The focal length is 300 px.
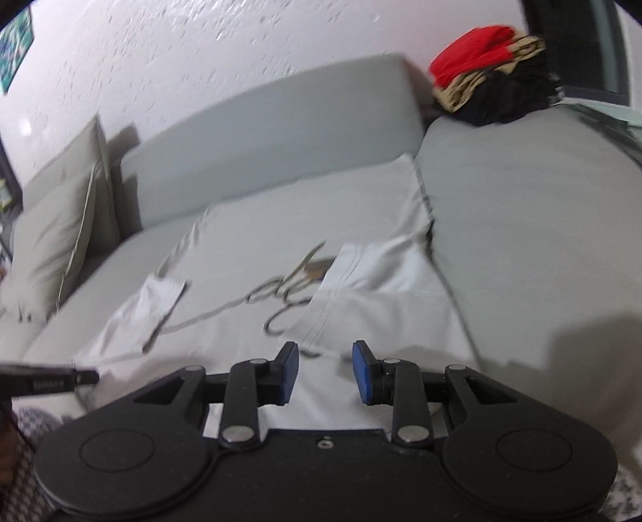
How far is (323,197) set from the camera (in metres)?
0.470

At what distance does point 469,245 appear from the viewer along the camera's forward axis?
0.819 feet

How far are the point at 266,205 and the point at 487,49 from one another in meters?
0.489

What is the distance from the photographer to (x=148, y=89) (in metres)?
0.657

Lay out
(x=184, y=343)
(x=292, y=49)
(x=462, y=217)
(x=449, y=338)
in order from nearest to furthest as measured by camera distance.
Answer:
1. (x=449, y=338)
2. (x=184, y=343)
3. (x=462, y=217)
4. (x=292, y=49)

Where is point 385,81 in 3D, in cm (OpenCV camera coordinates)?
(11.5, -39.1, 49.2)

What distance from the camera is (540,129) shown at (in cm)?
28.6

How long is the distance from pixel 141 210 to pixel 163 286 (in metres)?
0.527

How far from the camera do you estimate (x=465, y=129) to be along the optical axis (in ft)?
1.331

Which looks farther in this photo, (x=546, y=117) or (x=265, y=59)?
(x=265, y=59)

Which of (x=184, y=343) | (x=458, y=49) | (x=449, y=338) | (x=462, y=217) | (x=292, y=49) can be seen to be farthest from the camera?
(x=292, y=49)

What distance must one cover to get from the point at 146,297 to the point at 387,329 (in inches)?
13.07

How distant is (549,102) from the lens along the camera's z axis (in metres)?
0.325

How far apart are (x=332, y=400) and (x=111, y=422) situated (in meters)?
0.131

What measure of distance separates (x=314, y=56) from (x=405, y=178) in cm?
42.4

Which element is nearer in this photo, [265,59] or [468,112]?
[468,112]

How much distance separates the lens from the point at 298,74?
0.531m

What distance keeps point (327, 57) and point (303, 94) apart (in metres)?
0.157

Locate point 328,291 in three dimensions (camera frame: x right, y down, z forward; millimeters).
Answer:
(1, 11, 252)

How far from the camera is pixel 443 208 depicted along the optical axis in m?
0.327

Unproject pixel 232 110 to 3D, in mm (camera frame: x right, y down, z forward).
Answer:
(-219, -387, 586)

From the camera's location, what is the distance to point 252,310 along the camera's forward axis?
264 mm

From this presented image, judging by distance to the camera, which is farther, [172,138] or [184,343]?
[172,138]
